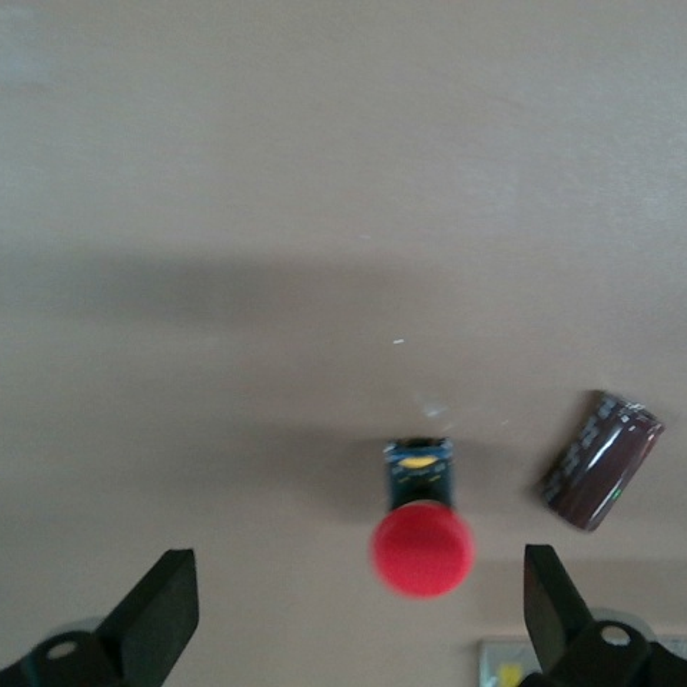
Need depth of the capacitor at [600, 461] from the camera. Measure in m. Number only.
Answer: 0.251
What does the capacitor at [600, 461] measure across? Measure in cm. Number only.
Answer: 3.0
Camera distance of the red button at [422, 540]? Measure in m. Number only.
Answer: 0.204
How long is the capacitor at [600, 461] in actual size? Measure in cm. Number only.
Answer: 6.3
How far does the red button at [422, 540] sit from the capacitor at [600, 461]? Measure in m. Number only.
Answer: 0.097
